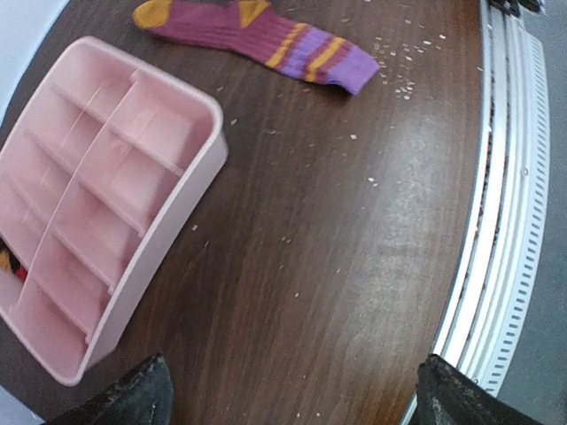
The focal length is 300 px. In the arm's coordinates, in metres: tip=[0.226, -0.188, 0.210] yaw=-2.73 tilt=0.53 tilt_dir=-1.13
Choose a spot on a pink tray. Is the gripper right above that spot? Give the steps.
Pink tray: at (115, 150)
Going straight down, the gripper lands at: (297, 295)
Error right in the picture ≈ -0.197 m
Error up in the picture ≈ 0.148 m
Picture right, in the arm's axes = (cos(yaw), sin(yaw)) = (cos(-2.73), sin(-2.73)) = (-0.916, -0.400)
Picture up, in the arm's axes = (-sin(yaw), cos(yaw)) = (0.400, -0.916)
Move = error right × picture right + error up × picture up = -0.197 × (-0.916, -0.400) + 0.148 × (0.400, -0.916) = (0.240, -0.057) m
Target = tip + move = (0.226, -0.188) + (0.240, -0.057) = (0.466, -0.245) m
Distance to move = √(0.240² + (-0.057)²) = 0.247 m
Lined up (within 0.02 m)? 0.247 ≥ 0.02, so no
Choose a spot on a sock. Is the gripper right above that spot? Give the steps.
Sock: at (244, 27)
Going straight down, the gripper lands at: (297, 295)
Error right in the picture ≈ -0.068 m
Error up in the picture ≈ 0.320 m
Picture right, in the arm's axes = (cos(yaw), sin(yaw)) = (cos(-2.73), sin(-2.73)) = (-0.916, -0.400)
Picture up, in the arm's axes = (-sin(yaw), cos(yaw)) = (0.400, -0.916)
Move = error right × picture right + error up × picture up = -0.068 × (-0.916, -0.400) + 0.320 × (0.400, -0.916) = (0.190, -0.266) m
Target = tip + move = (0.226, -0.188) + (0.190, -0.266) = (0.416, -0.454) m
Distance to move = √(0.190² + (-0.266)²) = 0.327 m
Lined up (within 0.02 m)? 0.327 ≥ 0.02, so no
